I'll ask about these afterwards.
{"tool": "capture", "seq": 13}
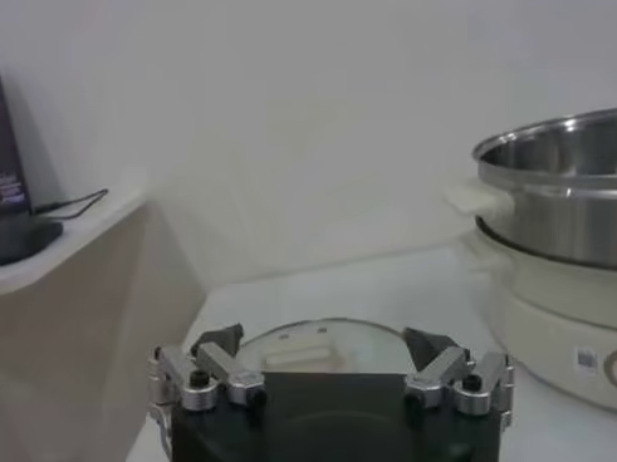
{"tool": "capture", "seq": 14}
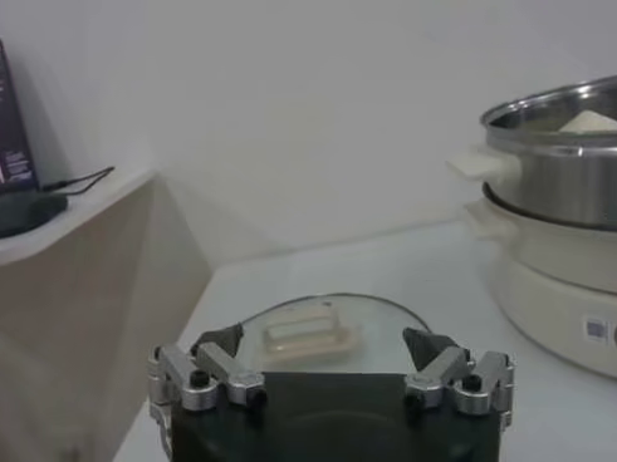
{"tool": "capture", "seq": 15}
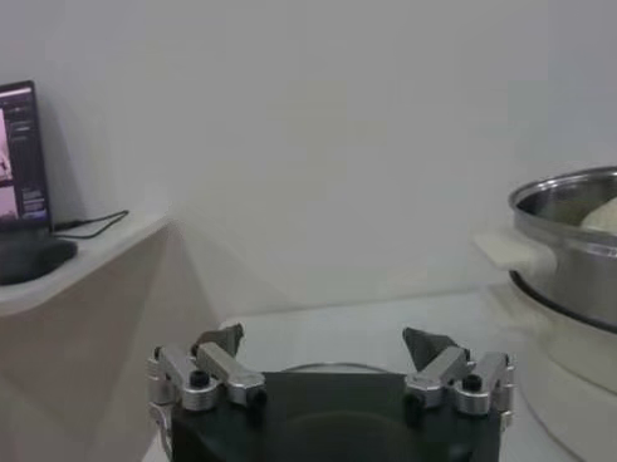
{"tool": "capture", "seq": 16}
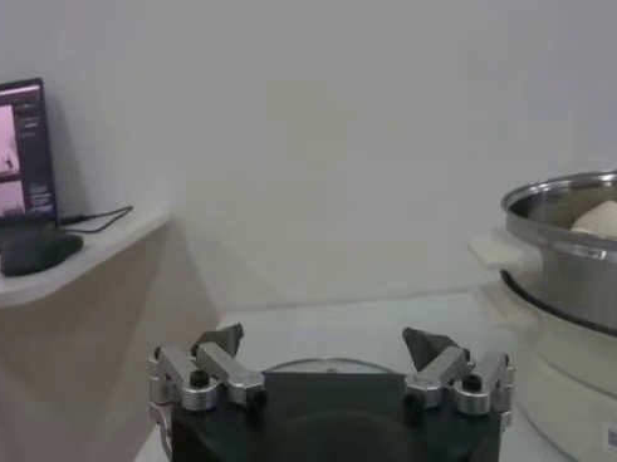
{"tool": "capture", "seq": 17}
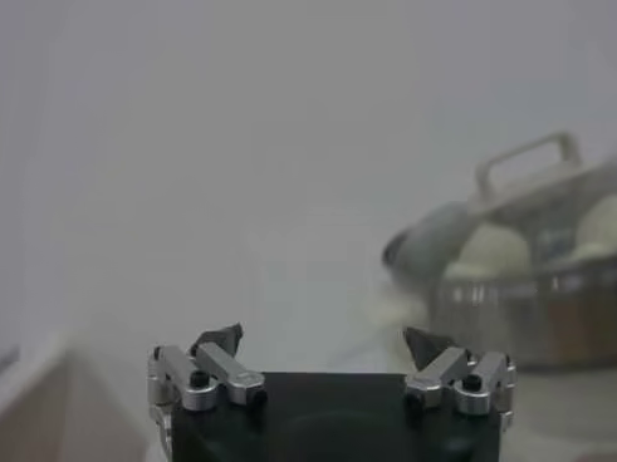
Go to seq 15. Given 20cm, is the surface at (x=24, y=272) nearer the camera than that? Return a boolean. False
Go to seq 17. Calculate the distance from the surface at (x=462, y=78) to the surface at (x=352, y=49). 15.7cm.
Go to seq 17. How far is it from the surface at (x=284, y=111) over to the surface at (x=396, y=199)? 19.9cm.
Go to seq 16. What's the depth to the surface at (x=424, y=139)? 66.4cm.
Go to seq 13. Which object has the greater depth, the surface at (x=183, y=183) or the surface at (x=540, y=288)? The surface at (x=183, y=183).
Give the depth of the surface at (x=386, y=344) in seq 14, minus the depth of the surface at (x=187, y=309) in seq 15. -30.4cm.
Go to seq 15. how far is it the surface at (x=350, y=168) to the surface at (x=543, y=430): 43.7cm.
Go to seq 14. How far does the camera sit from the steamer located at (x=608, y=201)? 29.3cm.
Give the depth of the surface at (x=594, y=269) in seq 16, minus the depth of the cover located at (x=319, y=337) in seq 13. -15.7cm.
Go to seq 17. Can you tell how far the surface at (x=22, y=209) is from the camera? 57.4cm.
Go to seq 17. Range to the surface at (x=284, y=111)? 56.7cm.
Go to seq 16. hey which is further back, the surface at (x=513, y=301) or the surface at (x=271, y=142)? The surface at (x=271, y=142).
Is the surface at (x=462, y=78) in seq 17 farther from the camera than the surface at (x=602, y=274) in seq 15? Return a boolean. True
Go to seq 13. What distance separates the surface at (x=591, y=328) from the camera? 34.0cm.
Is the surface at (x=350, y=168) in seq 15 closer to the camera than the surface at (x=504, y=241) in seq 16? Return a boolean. False
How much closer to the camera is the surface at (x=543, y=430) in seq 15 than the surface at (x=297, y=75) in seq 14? 26.5cm.
